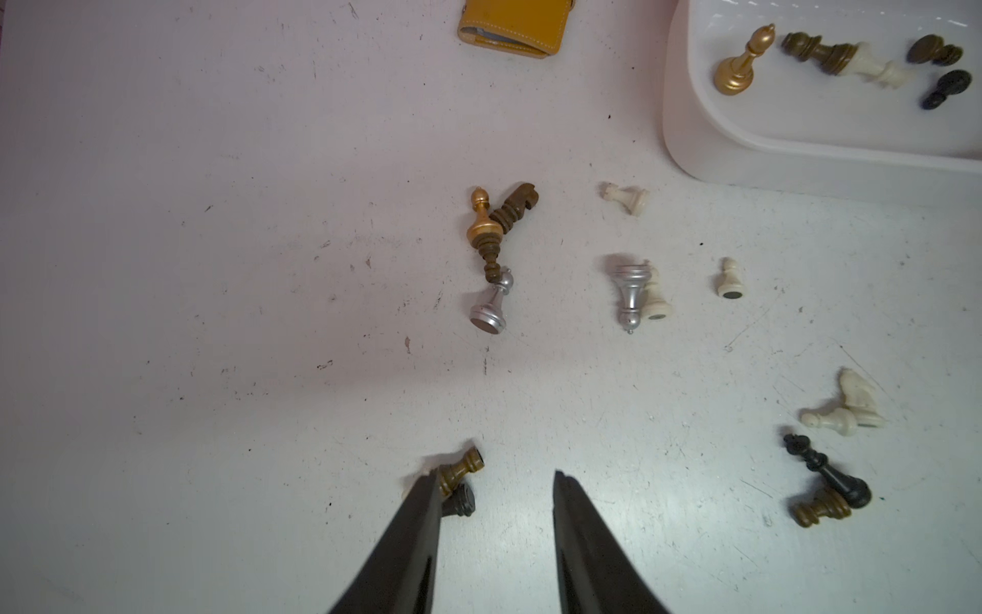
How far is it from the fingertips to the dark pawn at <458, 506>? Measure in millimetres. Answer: Approximately 133 mm.
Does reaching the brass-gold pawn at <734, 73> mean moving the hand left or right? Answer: Right.
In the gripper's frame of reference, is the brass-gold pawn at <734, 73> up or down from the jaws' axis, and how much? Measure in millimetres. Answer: Up: 113 mm.
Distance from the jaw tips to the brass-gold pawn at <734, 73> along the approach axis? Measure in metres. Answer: Approximately 0.221 m.
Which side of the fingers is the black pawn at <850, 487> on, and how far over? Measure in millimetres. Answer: Right: 212 mm.
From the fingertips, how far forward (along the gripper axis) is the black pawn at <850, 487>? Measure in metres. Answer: Approximately 0.072 m.
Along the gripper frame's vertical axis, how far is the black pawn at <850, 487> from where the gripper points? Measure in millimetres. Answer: Down: 95 mm.
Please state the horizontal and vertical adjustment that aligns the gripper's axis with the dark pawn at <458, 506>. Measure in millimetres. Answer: Left: 21 mm, down: 110 mm.
